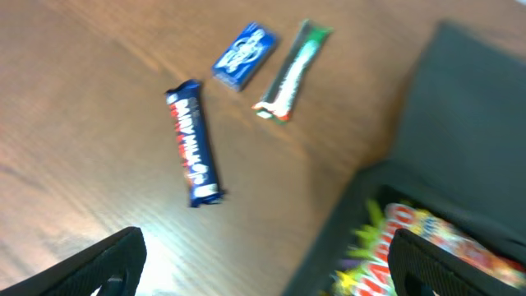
Query: If this photo were mirrored horizontally, would the green packet at pixel (x=273, y=107) appear to the left or right of the blue packet at pixel (x=183, y=97)?
Result: Left
Query: Suppose the green packet at pixel (x=273, y=107) leans over sideways onto the blue packet at pixel (x=183, y=97). Which side of the green packet at pixel (x=273, y=107) should be propped, left or right, camera's view?
Result: Left
